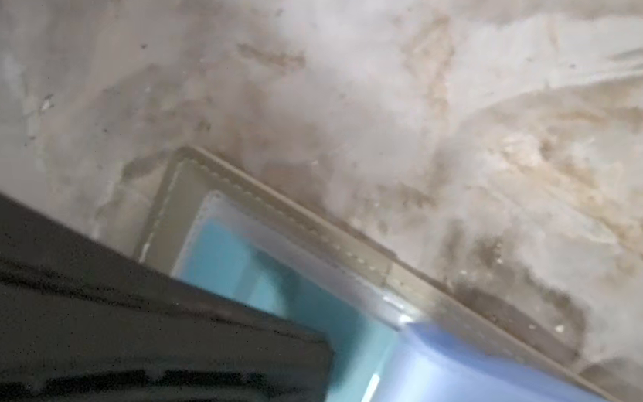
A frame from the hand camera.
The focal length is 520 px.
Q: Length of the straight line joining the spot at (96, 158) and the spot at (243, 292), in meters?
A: 0.054 meters.
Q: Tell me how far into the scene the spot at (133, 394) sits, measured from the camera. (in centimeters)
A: 8.8 centimeters.
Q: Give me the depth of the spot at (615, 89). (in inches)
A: 3.5 inches.
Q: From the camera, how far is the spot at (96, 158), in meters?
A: 0.154 meters.
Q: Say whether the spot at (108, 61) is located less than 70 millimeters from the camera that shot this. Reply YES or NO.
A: NO.
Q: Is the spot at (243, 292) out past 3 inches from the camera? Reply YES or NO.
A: YES.
